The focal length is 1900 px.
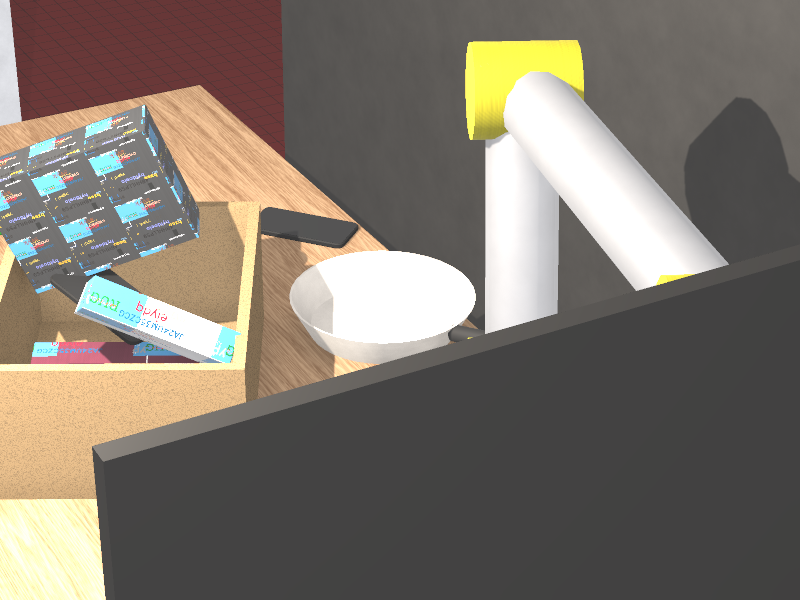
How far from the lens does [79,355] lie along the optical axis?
87.07 inches

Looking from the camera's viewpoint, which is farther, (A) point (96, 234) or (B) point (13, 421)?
(A) point (96, 234)

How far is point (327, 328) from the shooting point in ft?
8.044

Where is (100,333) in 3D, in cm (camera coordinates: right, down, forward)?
(-38.4, 4.3, 243.9)

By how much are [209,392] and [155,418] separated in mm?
69

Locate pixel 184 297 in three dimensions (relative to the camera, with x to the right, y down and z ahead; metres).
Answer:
(-0.278, -0.003, 2.450)

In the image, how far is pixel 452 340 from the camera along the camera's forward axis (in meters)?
2.382

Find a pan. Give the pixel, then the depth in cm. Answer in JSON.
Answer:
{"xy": [383, 305], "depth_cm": 250.4}

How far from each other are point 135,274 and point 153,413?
0.393 meters

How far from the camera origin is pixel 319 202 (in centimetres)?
277.0

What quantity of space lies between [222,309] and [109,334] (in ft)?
0.486

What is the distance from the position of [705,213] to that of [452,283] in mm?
408

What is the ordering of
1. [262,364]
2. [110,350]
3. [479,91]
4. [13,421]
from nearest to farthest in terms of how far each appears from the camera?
1. [479,91]
2. [13,421]
3. [110,350]
4. [262,364]

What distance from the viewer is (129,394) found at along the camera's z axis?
81.28 inches

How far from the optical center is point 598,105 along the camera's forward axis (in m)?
2.374

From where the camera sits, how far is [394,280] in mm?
2546

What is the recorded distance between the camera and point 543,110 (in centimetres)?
188.2

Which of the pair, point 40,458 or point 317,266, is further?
point 317,266
